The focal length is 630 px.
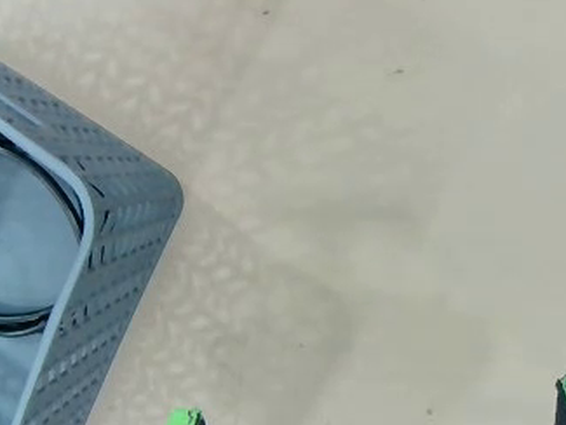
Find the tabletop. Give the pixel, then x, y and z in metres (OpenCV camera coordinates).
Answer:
(434, 49), at (0.081, -0.089, 0.328)

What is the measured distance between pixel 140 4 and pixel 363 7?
0.438ft

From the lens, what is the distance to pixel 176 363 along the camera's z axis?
0.382 m

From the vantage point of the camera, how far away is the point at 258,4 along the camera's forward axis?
345mm

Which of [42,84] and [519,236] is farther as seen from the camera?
[42,84]

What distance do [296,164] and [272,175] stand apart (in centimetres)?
1.5

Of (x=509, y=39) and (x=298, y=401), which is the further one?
(x=298, y=401)

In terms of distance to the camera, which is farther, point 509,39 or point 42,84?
point 42,84

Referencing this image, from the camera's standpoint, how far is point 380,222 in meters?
0.345

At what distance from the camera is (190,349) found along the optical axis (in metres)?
0.379

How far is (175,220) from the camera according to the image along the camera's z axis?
0.366m

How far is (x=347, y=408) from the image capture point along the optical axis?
1.189ft

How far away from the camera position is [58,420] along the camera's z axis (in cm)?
32.7

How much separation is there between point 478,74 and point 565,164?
0.070m

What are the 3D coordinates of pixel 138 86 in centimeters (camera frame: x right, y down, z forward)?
(-8.7, -7.4, 36.6)

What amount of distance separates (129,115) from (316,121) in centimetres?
11.3

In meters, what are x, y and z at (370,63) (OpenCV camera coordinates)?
(0.046, -0.082, 0.336)

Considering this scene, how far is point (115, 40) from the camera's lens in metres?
0.366
